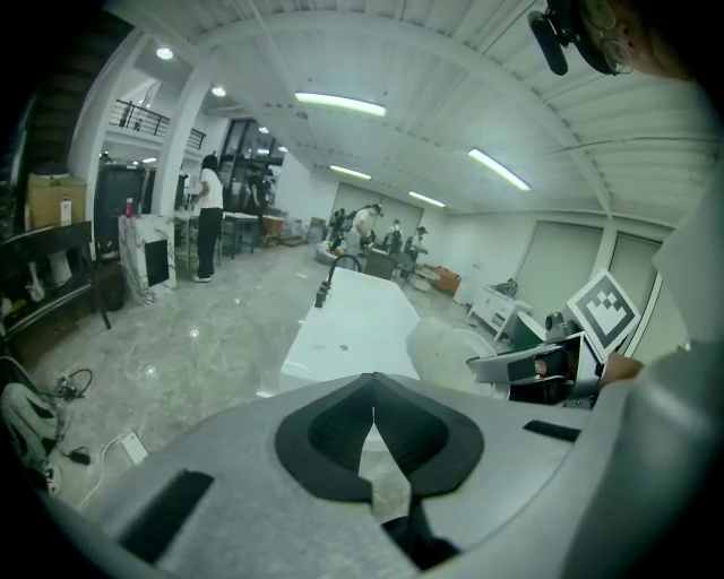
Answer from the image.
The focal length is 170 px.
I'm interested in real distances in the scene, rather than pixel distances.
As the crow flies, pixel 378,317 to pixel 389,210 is 487 cm.
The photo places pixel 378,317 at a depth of 189 cm.
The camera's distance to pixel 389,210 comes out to 562 cm.
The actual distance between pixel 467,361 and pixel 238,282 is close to 255 cm.
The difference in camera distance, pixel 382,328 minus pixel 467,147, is -32 cm.
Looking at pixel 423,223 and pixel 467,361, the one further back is pixel 423,223.
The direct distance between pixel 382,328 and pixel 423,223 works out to 508 cm.
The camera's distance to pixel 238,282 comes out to 196 cm.
